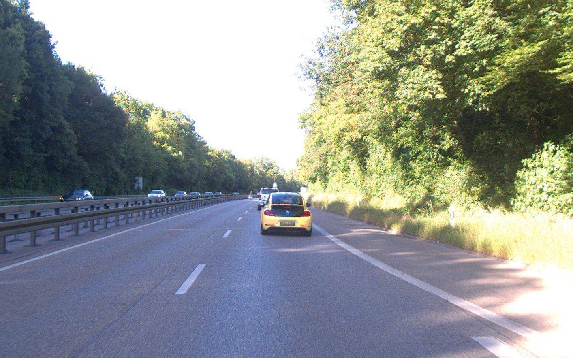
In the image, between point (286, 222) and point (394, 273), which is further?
point (286, 222)

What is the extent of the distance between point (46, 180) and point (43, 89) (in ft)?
39.8

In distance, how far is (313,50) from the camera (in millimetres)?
33095

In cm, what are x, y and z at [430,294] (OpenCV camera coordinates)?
(220, 169, 1000)

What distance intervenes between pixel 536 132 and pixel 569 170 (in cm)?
827

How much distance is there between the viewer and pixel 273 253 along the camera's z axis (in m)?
16.1

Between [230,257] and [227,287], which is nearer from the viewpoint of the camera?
[227,287]

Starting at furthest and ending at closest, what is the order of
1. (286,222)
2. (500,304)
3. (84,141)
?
(84,141), (286,222), (500,304)

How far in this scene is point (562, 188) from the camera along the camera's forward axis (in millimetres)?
20471

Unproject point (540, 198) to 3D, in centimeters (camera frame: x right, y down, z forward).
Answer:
(840, 60, 2171)

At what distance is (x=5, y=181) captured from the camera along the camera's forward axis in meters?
60.1

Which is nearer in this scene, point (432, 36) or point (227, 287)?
point (227, 287)

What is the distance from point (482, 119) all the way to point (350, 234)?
41.8 ft

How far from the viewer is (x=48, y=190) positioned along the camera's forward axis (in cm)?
6924

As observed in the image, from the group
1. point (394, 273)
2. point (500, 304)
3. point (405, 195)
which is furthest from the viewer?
point (405, 195)

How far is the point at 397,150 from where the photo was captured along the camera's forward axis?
1556 inches

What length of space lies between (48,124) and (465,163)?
43964 millimetres

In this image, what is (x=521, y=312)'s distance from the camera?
8562mm

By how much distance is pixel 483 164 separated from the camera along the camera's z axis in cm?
2929

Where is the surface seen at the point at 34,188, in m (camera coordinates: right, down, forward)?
(-25.30, 0.92, 65.55)

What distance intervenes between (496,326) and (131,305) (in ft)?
15.3

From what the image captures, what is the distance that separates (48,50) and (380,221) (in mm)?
44809

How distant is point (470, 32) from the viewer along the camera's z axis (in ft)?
60.6
